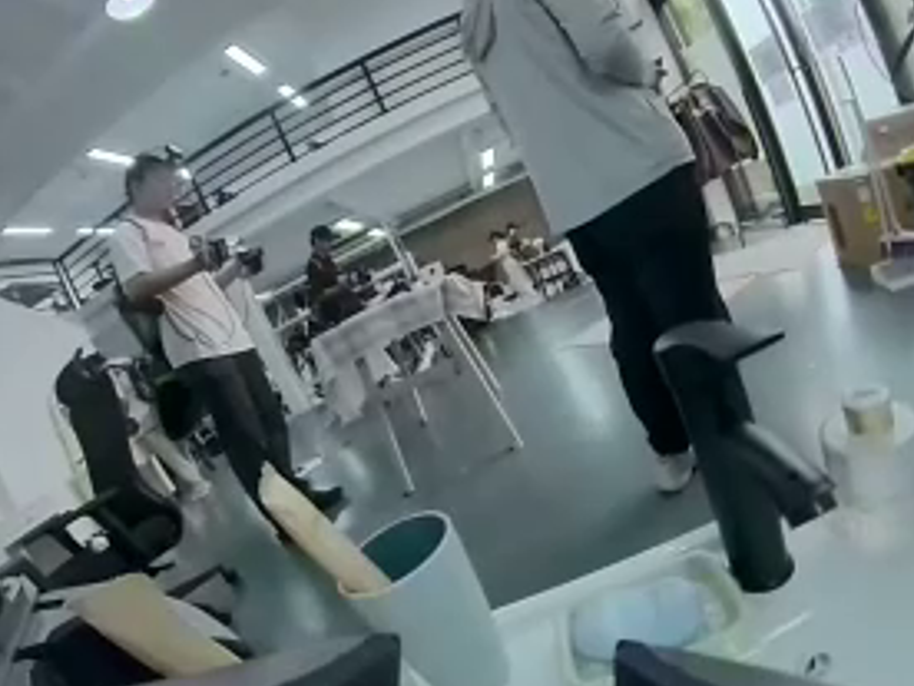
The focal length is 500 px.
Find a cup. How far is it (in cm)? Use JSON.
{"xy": [435, 604], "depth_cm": 26.6}
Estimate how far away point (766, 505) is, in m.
0.27
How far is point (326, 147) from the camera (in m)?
4.79
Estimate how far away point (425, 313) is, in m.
1.73
